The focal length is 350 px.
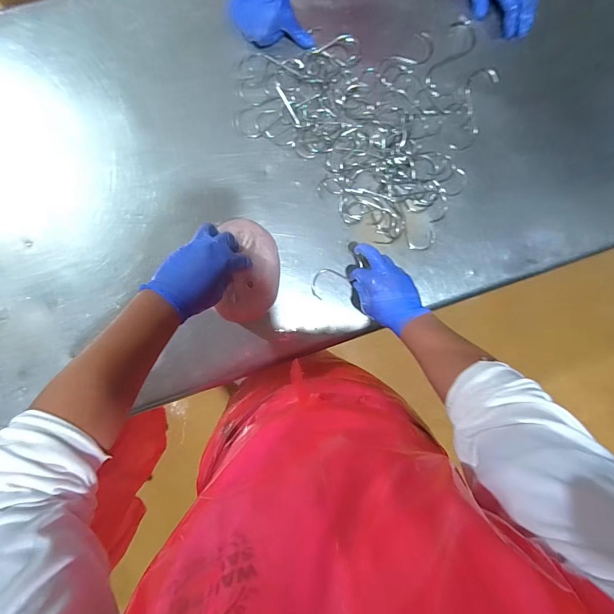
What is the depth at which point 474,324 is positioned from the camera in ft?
5.428

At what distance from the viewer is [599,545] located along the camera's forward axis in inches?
8.44

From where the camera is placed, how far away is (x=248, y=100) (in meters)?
0.651

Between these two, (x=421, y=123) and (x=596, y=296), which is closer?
(x=421, y=123)

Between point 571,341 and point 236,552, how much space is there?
187.2 centimetres

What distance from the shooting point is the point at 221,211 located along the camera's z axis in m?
0.640

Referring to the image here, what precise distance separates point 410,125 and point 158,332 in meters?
0.591

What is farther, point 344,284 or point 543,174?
point 543,174

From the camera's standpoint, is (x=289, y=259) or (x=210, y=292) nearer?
(x=210, y=292)

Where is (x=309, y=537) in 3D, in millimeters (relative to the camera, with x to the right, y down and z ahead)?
(1, 152, 223)

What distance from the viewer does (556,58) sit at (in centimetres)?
74.1

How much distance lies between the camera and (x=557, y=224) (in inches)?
29.31

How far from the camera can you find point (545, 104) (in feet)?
2.415

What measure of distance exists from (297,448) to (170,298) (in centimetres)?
22.1

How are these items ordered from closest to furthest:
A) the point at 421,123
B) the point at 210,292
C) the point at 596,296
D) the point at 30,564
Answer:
1. the point at 30,564
2. the point at 210,292
3. the point at 421,123
4. the point at 596,296

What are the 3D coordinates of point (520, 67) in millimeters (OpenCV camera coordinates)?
(398, -447, 730)

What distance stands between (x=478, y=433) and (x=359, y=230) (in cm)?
42.0

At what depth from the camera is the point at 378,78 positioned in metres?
0.689

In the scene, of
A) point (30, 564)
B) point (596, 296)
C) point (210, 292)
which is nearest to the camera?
point (30, 564)

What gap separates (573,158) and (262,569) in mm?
897

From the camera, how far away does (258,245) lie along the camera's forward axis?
0.551m

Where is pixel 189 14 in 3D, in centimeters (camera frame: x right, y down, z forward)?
(-20.6, -49.8, 63.9)

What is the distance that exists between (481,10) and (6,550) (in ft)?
3.328
